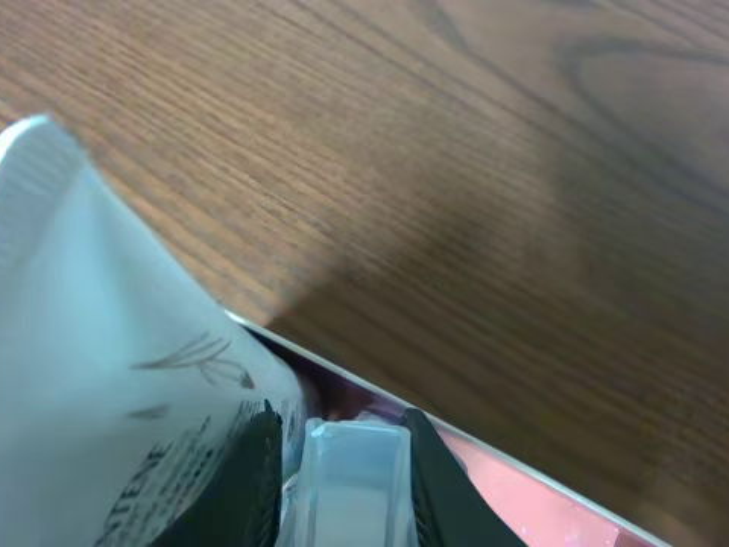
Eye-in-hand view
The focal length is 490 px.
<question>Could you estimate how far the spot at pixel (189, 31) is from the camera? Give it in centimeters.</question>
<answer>27.7</answer>
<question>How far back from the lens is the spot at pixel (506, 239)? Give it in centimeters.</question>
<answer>25.6</answer>
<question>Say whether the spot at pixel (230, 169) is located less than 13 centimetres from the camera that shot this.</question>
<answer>no</answer>
